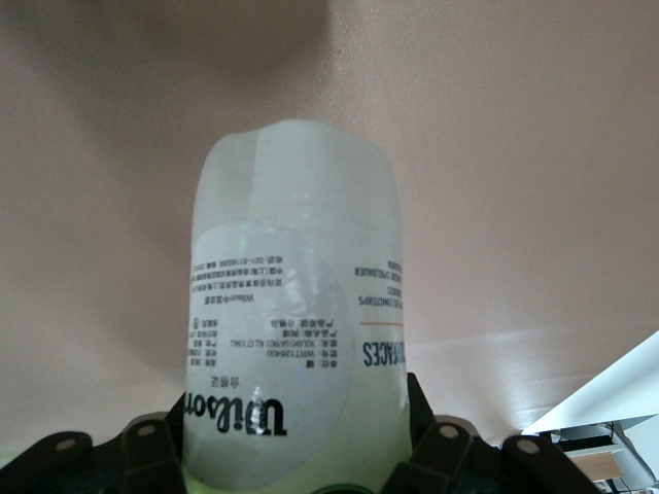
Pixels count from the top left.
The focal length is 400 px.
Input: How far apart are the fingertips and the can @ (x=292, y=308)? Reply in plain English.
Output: Estimated at 7.8 centimeters.
